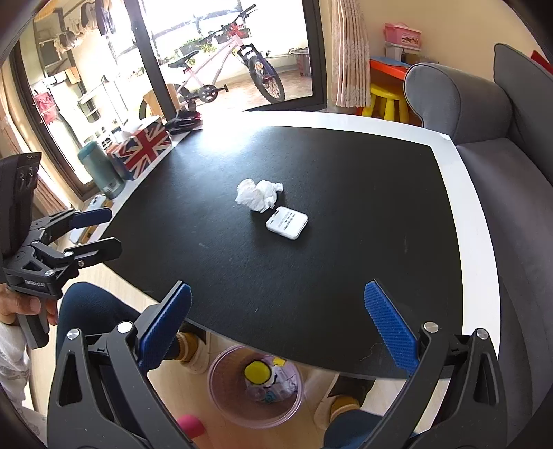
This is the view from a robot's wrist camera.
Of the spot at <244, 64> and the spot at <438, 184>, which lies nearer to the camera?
The spot at <438, 184> is in front.
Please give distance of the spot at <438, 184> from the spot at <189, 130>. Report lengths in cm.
The distance is about 64.8 cm.
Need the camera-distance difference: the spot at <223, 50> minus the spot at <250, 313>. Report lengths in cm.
96.5 cm farther.
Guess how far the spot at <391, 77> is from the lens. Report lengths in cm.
The camera is 108.0 cm from the spot at <391, 77>.
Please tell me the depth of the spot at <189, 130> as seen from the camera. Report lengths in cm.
Approximately 55.9 cm.
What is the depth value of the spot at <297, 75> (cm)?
Estimated at 217.7 cm.
